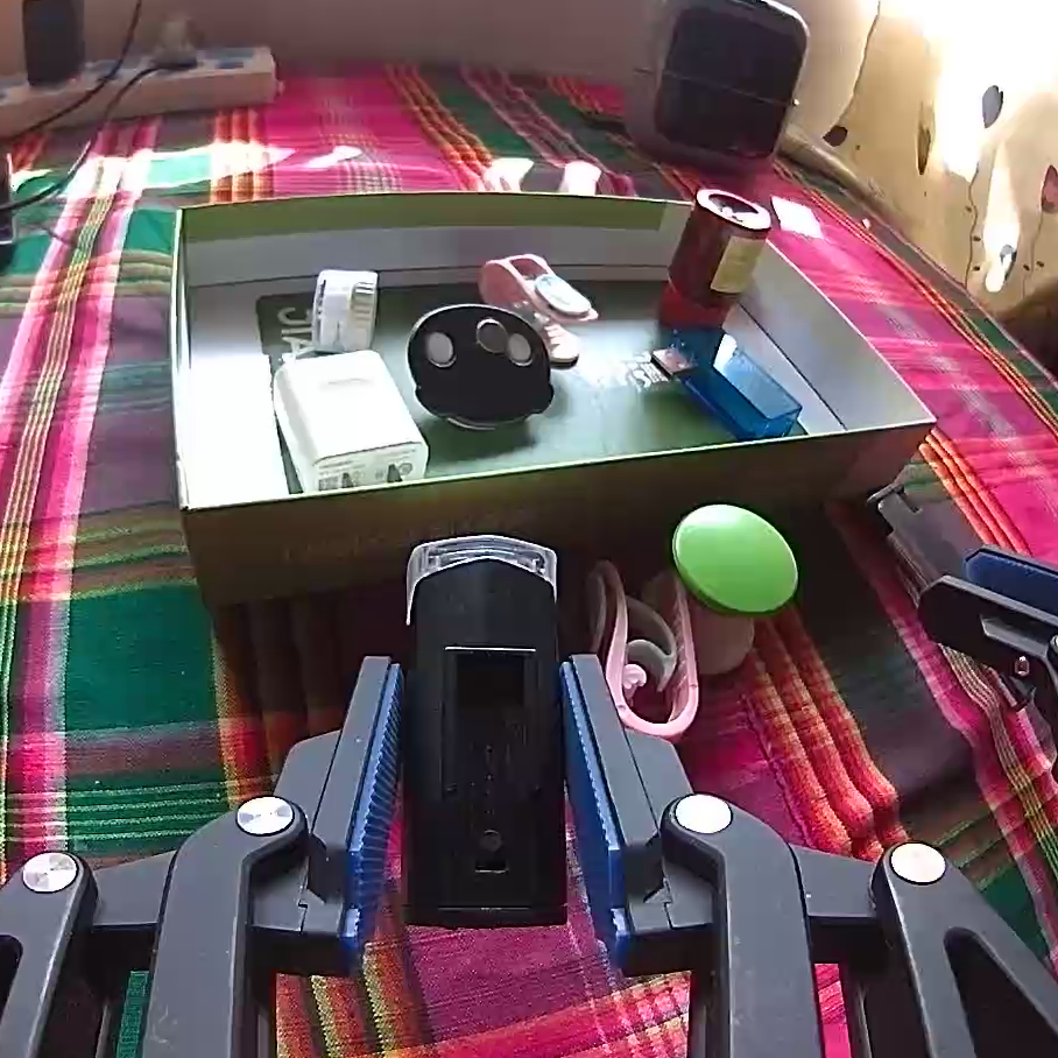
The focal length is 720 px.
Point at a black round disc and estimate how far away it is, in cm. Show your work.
Pixel: (479, 366)
Opposite edges: (409, 340), (553, 394)
Span in pixels = √((553 - 409)² + (394 - 340)²) = 154 px
Physical span ≈ 4.8 cm
Distance from the camera = focal length × physical span / span in pixels = 720 × 4.8 / 154 = 22.4 cm
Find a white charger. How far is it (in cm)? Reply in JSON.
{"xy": [348, 424], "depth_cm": 18.4}
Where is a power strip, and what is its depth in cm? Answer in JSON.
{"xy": [104, 92], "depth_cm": 36.4}
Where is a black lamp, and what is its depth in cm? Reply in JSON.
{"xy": [485, 750], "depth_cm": 10.5}
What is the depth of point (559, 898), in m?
0.094
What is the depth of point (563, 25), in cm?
52.6
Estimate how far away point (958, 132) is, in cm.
49.8
